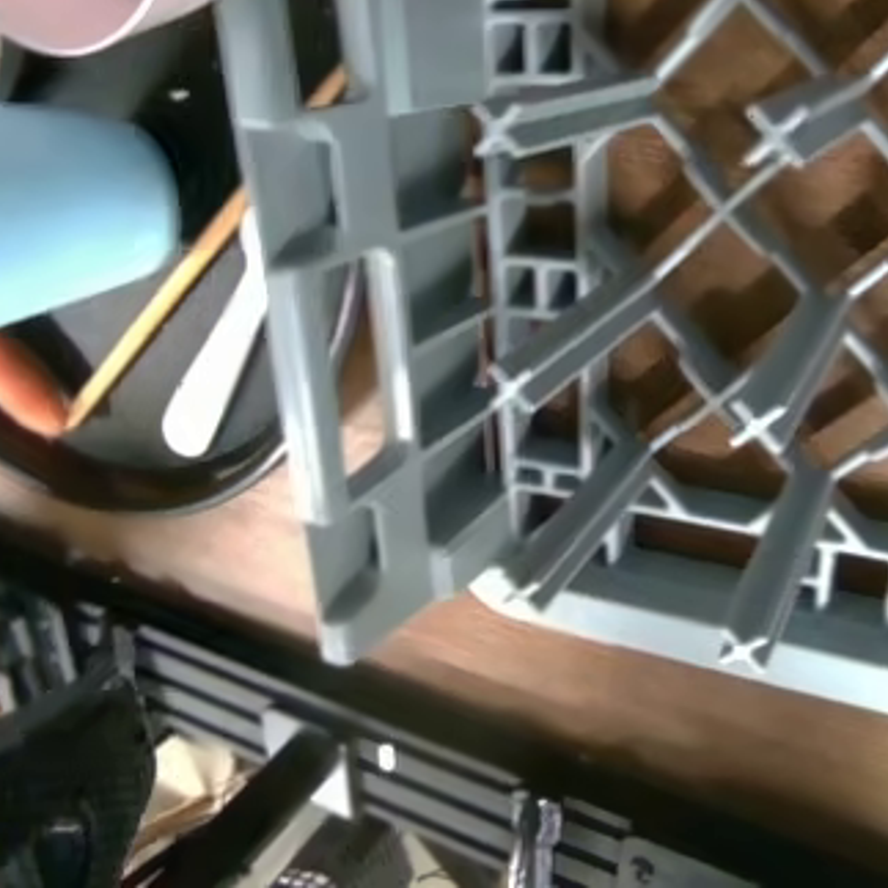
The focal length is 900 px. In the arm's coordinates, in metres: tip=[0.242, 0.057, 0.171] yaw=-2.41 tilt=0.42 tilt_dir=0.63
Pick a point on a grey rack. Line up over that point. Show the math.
Grey rack: pixel (504, 314)
Where the gripper would land: (758, 413)
Offset right in the image ≈ -0.094 m
Offset up in the image ≈ -0.012 m, after correcting for the viewing angle (in raw pixels, the point is above the landing spot)
Image right, in the arm's axes = (cos(yaw), sin(yaw)) = (cos(-2.41), sin(-2.41)) = (-0.744, -0.668)
Image up, in the arm's axes = (-sin(yaw), cos(yaw)) = (0.668, -0.744)
Move = offset right × image right + offset up × image up = -0.094 × (-0.744, -0.668) + (-0.012) × (0.668, -0.744) = (0.062, 0.072) m
Goal = tip + move = (0.242, 0.057) + (0.062, 0.072) = (0.304, 0.129) m
Distance to move = √(0.062² + 0.072²) = 0.095 m
Lined up already (within 0.02 m)? 0.095 ≥ 0.02, so no
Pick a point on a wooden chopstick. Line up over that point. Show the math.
Wooden chopstick: pixel (185, 273)
Where the gripper would land: (758, 413)
Offset right in the image ≈ -0.238 m
Offset up in the image ≈ -0.018 m, after correcting for the viewing angle (in raw pixels, the point is above the landing spot)
Image right, in the arm's axes = (cos(yaw), sin(yaw)) = (cos(-2.41), sin(-2.41)) = (-0.744, -0.668)
Image up, in the arm's axes = (-sin(yaw), cos(yaw)) = (0.668, -0.744)
Move = offset right × image right + offset up × image up = -0.238 × (-0.744, -0.668) + (-0.018) × (0.668, -0.744) = (0.165, 0.172) m
Goal = tip + move = (0.242, 0.057) + (0.165, 0.172) = (0.407, 0.229) m
Distance to move = √(0.165² + 0.172²) = 0.238 m
Lined up already (within 0.02 m)? 0.238 ≥ 0.02, so no
